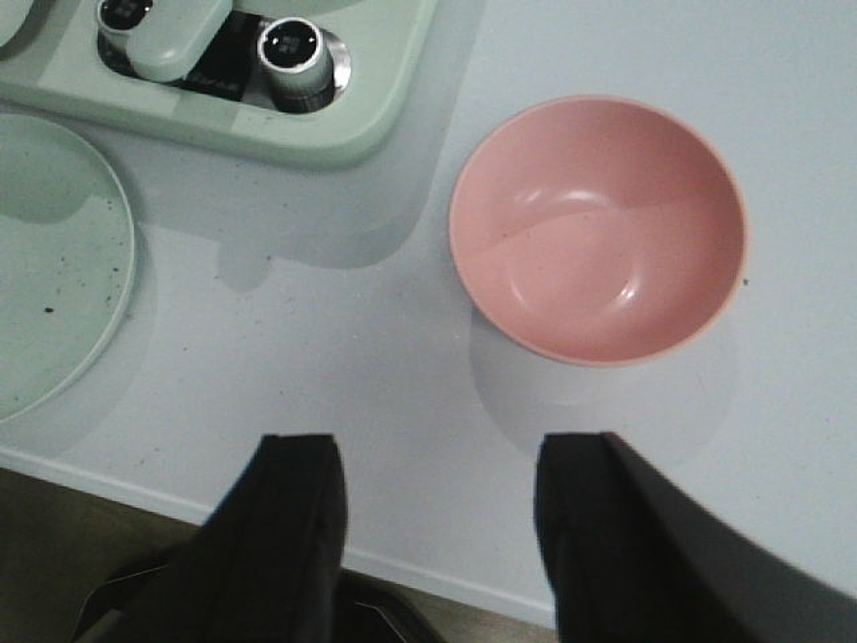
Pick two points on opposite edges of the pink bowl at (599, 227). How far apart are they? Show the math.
True span ≈ 13.3 cm
Edges: (450, 231), (745, 231)
Span in the image = 745 - 450 = 295 px
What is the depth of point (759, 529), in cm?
31.7
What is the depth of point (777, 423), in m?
0.33
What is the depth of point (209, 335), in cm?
35.9
